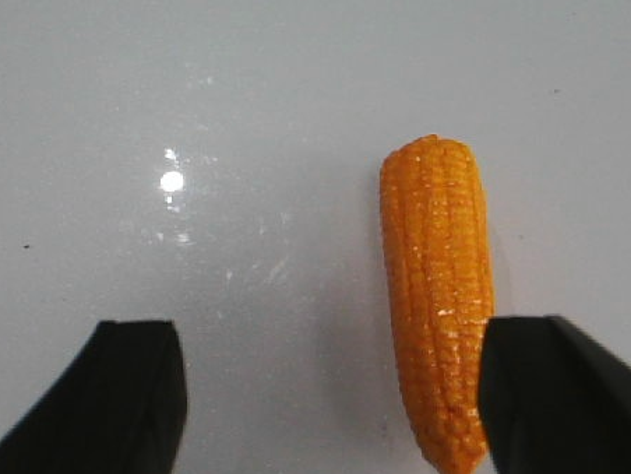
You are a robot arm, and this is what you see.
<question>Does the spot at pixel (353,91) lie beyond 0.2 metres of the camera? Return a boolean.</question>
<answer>True</answer>
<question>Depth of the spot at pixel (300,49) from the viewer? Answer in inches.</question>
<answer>14.4 inches.</answer>
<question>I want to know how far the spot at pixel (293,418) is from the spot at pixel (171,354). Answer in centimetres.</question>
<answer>19.1 centimetres.</answer>
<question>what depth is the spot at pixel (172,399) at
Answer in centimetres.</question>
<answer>10.7 centimetres.</answer>
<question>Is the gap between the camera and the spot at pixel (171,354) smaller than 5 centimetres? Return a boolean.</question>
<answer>False</answer>
